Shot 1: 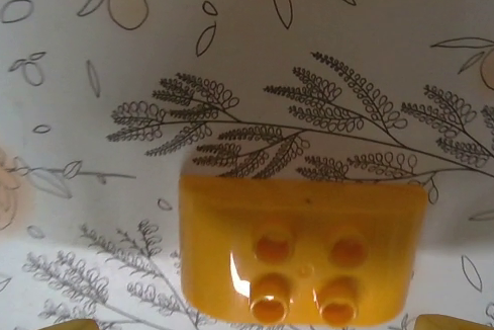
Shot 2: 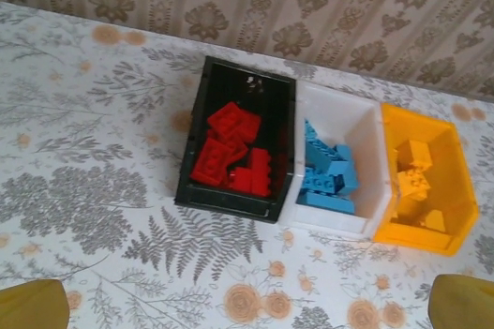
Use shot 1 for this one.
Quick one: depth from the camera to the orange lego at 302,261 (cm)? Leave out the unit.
8.8
